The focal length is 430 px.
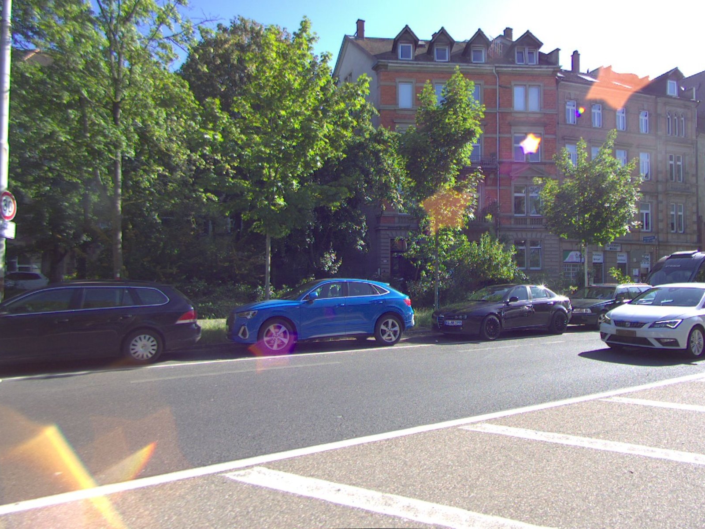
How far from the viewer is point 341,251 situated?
37241 mm

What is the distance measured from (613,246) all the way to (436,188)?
26045 millimetres

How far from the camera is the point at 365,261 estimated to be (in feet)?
109

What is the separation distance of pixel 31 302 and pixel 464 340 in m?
8.20

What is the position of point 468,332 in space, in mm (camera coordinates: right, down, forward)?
(3047, 1709, 11210)

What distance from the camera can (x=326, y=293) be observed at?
9763 millimetres

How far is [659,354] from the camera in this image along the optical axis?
771 centimetres

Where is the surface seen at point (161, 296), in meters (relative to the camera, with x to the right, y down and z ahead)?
(-3.59, 0.59, 8.43)

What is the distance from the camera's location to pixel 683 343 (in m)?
8.88

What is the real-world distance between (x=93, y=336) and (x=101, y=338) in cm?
18

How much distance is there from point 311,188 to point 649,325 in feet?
29.4

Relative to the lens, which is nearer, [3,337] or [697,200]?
[3,337]

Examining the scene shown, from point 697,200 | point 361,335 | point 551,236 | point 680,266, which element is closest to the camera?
point 361,335

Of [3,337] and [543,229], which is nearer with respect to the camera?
[3,337]

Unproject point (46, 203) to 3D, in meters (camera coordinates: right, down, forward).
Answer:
(-9.44, -1.80, 14.12)

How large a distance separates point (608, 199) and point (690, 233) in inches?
931

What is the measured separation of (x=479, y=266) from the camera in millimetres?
20583

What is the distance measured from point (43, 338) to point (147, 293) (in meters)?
1.66

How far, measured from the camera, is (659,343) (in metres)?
8.94

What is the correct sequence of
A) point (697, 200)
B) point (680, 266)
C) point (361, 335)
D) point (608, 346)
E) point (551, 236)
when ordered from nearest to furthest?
point (608, 346) < point (361, 335) < point (680, 266) < point (551, 236) < point (697, 200)

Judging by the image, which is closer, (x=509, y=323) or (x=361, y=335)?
(x=361, y=335)

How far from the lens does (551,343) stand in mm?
9095

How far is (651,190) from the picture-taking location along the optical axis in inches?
1314
